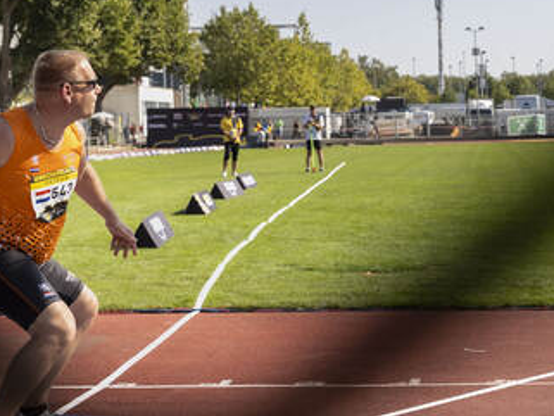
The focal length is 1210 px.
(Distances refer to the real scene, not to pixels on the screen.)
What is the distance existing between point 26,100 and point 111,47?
5.94ft

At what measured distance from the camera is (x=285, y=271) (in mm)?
12683

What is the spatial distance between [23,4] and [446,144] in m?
0.72

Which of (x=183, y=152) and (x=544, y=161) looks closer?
(x=544, y=161)

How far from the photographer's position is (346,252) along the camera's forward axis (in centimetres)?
1372

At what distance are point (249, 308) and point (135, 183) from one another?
17.2 meters

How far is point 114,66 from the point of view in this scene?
8.48 ft

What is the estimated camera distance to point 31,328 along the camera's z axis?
14.3ft

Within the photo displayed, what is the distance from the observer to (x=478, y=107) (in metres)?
1.27

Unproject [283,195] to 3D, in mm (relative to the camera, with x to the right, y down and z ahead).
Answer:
(135, -224, 22240)

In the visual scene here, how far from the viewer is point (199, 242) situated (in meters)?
15.5

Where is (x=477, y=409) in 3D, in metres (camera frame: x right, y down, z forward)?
(1.04, 1.05, 6.23)

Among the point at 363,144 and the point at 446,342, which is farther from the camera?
the point at 363,144

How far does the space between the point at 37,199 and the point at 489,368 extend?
3864 millimetres

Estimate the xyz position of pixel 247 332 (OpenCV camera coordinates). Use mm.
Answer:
(-212, 920, 9022)

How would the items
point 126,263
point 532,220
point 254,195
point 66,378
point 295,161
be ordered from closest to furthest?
point 532,220, point 66,378, point 126,263, point 254,195, point 295,161

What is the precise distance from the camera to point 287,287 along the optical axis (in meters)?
11.5

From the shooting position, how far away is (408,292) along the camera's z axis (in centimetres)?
74

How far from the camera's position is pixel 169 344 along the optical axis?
8624mm

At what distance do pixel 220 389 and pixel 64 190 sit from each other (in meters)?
2.92

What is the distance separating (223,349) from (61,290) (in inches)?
146

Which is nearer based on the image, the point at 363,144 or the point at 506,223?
the point at 506,223

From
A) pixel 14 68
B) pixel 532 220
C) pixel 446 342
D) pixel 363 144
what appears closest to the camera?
pixel 532 220
